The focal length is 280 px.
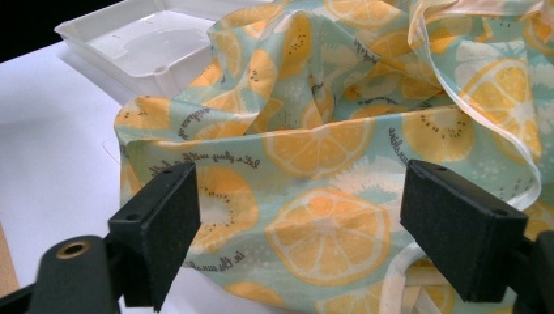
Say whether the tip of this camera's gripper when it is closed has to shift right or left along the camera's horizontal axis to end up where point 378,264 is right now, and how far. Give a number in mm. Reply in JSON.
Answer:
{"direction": "right", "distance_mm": 29}

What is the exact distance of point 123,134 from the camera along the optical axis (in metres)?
0.13

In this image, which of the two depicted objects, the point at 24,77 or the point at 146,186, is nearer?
the point at 146,186

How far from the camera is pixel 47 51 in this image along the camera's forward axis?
1.541ft

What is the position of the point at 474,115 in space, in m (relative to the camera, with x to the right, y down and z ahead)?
(0.088, -0.019, 0.125)

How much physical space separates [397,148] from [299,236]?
6.8 centimetres

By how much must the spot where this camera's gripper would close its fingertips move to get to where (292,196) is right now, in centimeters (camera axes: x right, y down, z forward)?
(-0.1, 1.1, 2.5)

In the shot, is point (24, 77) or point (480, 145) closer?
point (480, 145)

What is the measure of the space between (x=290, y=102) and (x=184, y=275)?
12.2cm

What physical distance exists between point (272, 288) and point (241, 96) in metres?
0.10

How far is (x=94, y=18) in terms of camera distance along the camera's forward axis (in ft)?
1.55

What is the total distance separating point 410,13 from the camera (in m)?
0.16

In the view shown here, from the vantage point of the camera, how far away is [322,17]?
16.5 cm

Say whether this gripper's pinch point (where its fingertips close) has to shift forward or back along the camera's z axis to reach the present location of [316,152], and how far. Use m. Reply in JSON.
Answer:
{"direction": "forward", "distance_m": 0.025}

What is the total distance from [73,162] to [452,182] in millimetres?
297

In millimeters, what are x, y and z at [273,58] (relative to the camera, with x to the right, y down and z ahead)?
(-1, -55, 156)

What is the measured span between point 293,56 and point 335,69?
0.04 metres

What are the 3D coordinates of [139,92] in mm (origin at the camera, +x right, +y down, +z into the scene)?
(-152, -73, 313)

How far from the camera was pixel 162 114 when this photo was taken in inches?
6.13

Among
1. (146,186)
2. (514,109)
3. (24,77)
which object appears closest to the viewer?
(146,186)

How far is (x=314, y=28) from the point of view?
165 mm

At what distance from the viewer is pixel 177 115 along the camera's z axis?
0.516 ft

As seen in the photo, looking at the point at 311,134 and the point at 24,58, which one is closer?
the point at 311,134

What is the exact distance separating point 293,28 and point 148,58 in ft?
1.01

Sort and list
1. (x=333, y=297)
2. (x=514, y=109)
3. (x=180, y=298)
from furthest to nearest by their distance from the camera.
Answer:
(x=180, y=298) > (x=514, y=109) > (x=333, y=297)

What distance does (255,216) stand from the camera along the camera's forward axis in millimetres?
133

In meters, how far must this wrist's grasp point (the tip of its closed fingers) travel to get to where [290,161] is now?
0.02
